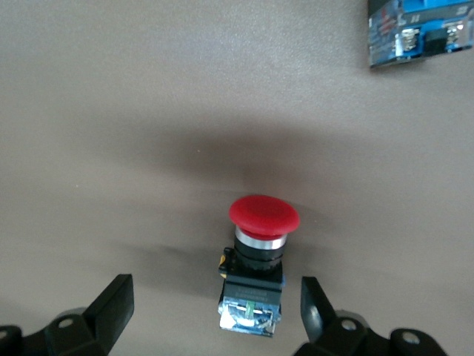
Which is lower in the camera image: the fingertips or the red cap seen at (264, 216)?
the fingertips
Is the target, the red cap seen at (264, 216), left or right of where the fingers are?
right
